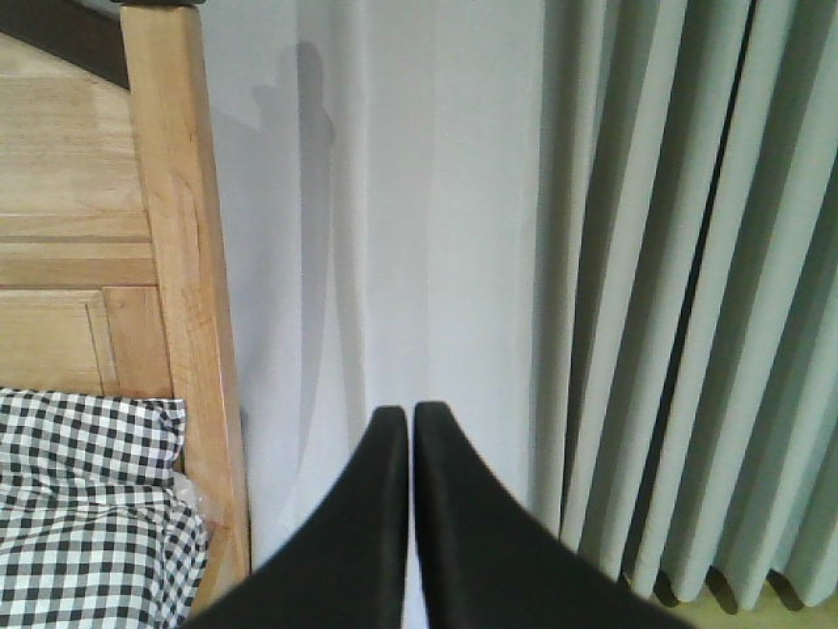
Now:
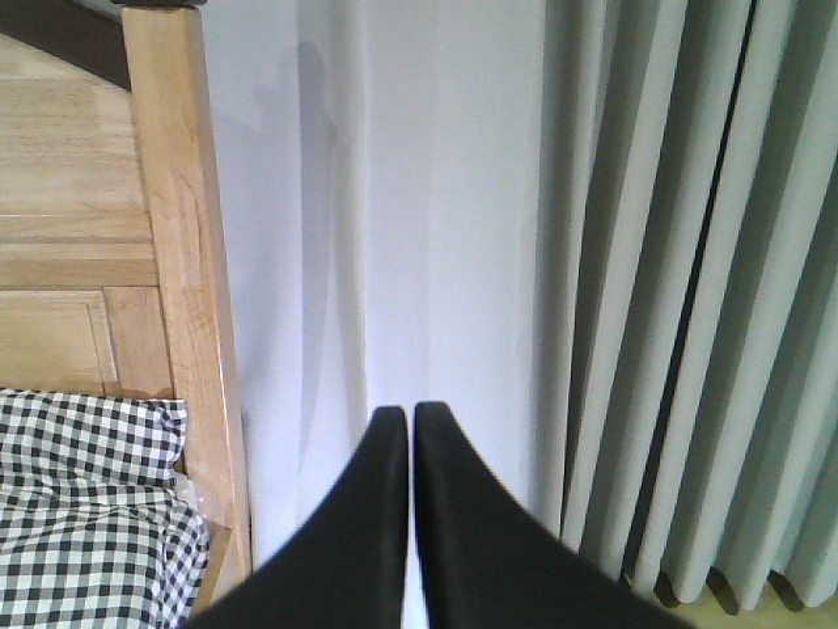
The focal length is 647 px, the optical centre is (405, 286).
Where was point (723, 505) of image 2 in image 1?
[722, 504]
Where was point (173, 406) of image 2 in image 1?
[172, 406]
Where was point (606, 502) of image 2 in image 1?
[606, 502]
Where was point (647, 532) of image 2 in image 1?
[646, 532]
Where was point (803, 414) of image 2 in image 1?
[802, 414]
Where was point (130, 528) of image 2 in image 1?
[129, 528]
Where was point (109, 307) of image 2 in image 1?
[108, 306]
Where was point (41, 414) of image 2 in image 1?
[39, 414]
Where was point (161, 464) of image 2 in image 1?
[160, 464]
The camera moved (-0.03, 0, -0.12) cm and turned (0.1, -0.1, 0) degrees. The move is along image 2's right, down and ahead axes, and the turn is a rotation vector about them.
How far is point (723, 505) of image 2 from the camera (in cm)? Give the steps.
Same point in image 1: (722, 504)
Lens distortion: small
Without the rotation = (722, 504) rotated by (-0.1, 0.1, 0) degrees = (724, 505)
Shift in x = 724 − 723 = 1 px, too small to triangulate
Depth by eye ≈ 113.1 cm
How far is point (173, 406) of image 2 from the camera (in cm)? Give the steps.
Same point in image 1: (172, 406)
Lens distortion: small
Without the rotation = (172, 406) rotated by (-0.1, 0.1, 0) degrees = (173, 407)
Shift in y = 407 − 406 = 1 px, too small to triangulate
Depth by eye ≈ 78.5 cm
